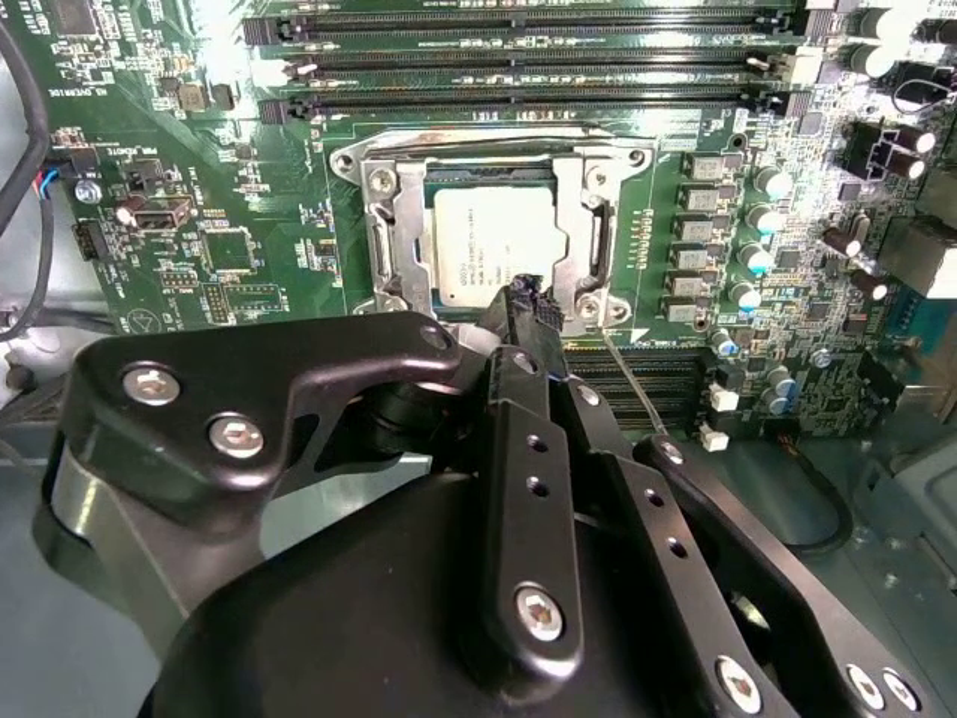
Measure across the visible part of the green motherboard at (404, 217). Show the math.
Actual size ≈ 28.0 cm
Edges: (77, 217), (893, 217)
Size in pixels = 893 - 77 = 816 px
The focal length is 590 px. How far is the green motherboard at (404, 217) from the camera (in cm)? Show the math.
Distance = focal length * actual size / size in pixels = 590 * 28.0 / 816 = 20.2 cm
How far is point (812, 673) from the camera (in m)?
0.082
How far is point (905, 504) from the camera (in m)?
0.195
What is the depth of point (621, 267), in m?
0.210
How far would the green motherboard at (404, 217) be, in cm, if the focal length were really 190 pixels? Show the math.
Distance = focal length * actual size / size in pixels = 190 * 28.0 / 816 = 6.5 cm
